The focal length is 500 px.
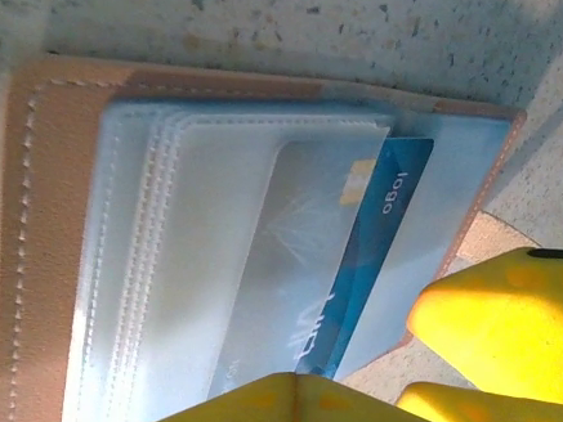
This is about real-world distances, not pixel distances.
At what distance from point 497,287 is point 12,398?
11.2 centimetres

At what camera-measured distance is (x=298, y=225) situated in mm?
102

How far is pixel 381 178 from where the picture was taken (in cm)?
11.6

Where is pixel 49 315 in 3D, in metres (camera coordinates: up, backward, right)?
(-0.017, -0.083, -0.038)

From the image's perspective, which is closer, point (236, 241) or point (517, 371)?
point (236, 241)

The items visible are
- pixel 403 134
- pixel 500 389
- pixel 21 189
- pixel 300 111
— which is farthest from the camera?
pixel 500 389

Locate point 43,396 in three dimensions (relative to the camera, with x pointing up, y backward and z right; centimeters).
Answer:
(-3.4, -9.1, -4.3)

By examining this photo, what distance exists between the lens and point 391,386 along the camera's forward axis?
254 mm

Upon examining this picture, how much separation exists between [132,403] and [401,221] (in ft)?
0.262

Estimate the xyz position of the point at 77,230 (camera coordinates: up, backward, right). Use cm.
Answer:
(-0.3, -7.7, -3.1)

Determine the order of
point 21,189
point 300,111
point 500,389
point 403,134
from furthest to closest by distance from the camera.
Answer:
point 500,389 → point 403,134 → point 300,111 → point 21,189

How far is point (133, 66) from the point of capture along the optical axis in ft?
0.235

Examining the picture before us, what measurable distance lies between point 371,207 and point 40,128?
75 mm

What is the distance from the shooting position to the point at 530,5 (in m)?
0.147

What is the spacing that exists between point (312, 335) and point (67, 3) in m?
0.097

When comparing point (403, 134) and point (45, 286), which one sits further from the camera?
point (403, 134)

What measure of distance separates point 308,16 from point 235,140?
3.1 centimetres

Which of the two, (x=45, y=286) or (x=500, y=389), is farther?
(x=500, y=389)

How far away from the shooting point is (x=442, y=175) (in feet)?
0.458

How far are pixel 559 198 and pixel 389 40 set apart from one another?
22.0 centimetres

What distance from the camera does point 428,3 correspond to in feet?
0.380

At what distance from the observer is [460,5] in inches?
4.92

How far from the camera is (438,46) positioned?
0.128 meters
